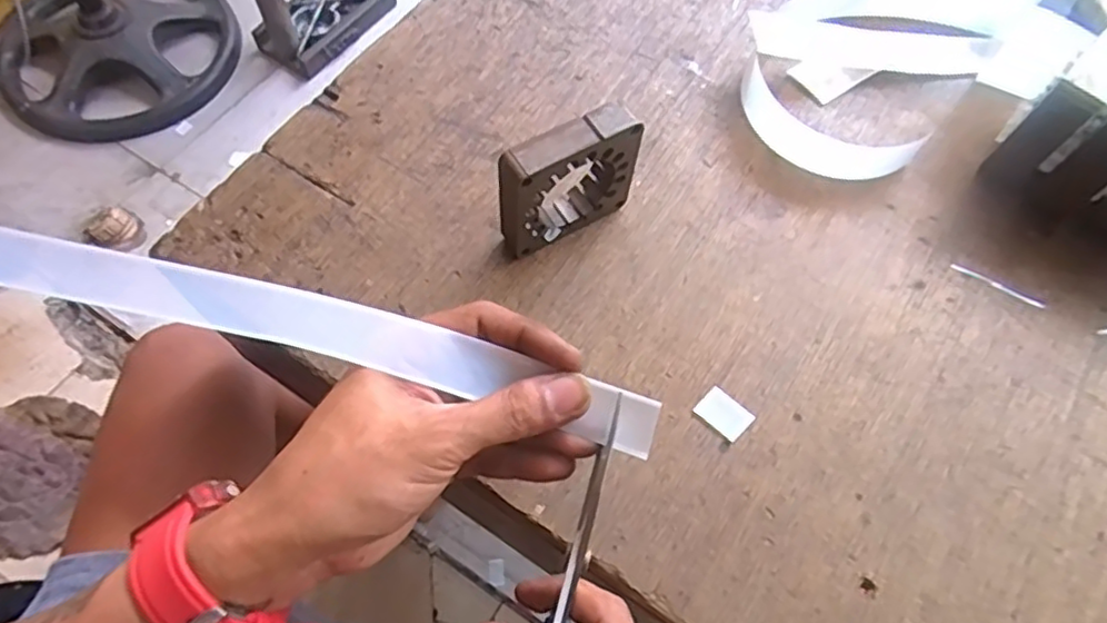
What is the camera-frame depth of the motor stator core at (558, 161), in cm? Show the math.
Opposite edges: (498, 207), (642, 140)
Real span across the view ≈ 8.4 cm
Apparent span = √((642 - 498)² + (207 - 140)²) = 159 px
Focal length ≈ 680 px
Distance from the camera = focal length × real span / apparent span = 680 × 8.4 / 159 = 35.9 cm
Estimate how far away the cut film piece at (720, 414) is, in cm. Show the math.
Opposite edges: (703, 396), (745, 431)
Real span across the view ≈ 2.8 cm
Apparent span = √((745 - 703)² + (431 - 396)²) = 55 px
Distance from the camera = focal length × real span / apparent span = 680 × 2.8 / 55 = 34.6 cm
